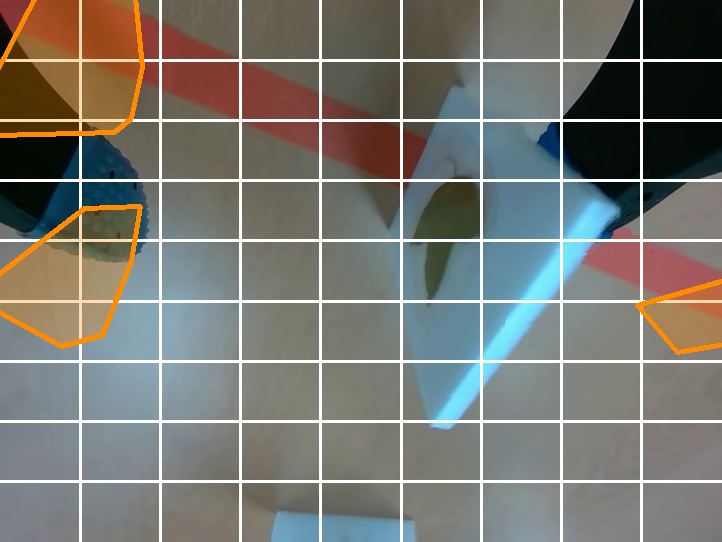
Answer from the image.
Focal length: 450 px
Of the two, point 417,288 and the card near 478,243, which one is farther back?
point 417,288
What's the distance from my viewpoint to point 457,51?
146 mm
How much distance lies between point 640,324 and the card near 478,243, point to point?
149 mm
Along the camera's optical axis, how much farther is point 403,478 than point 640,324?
61 mm
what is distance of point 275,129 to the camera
159 mm
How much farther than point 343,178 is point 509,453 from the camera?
86 mm
